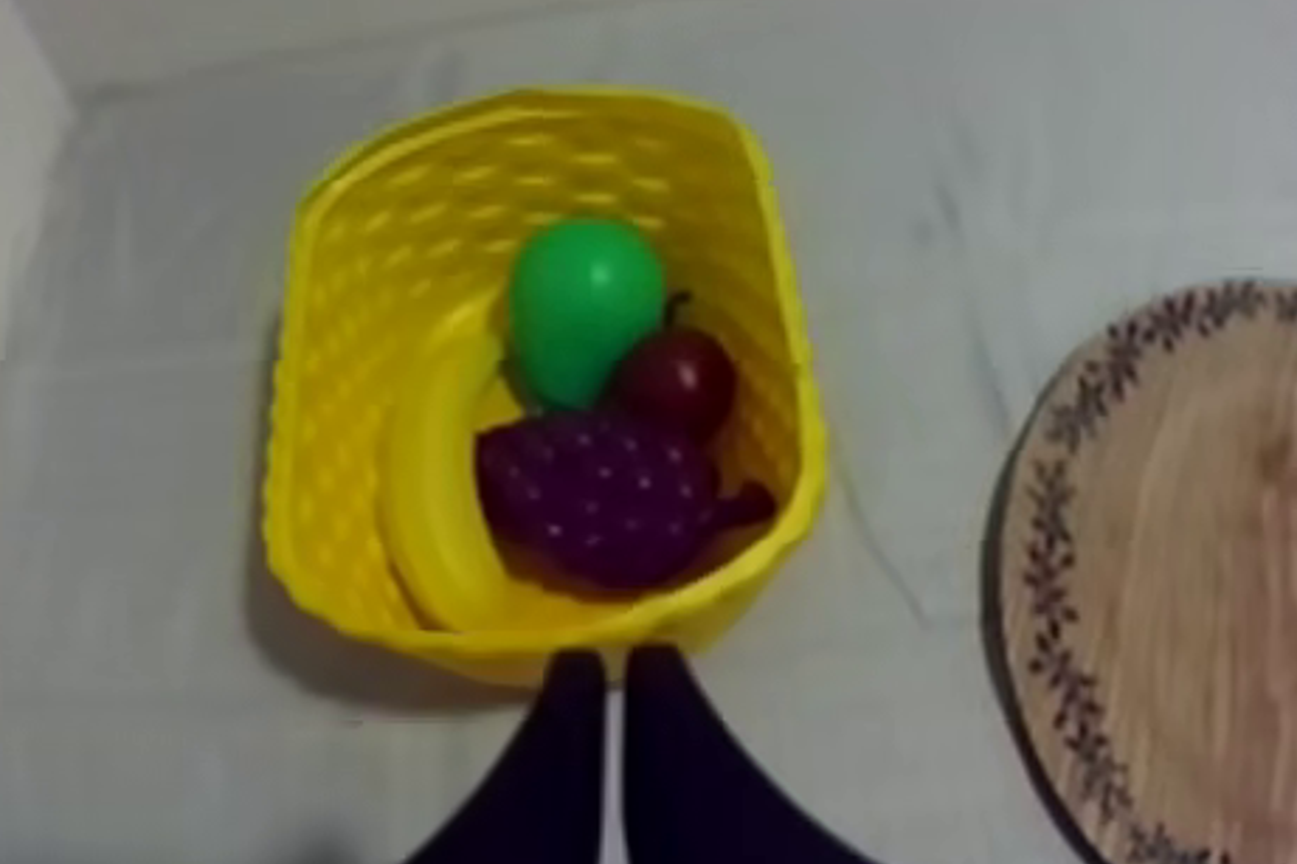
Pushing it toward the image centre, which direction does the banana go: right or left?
right
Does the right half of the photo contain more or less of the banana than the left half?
less
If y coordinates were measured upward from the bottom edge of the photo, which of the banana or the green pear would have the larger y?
the green pear
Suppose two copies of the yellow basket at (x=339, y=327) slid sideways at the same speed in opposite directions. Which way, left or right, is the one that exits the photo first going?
left
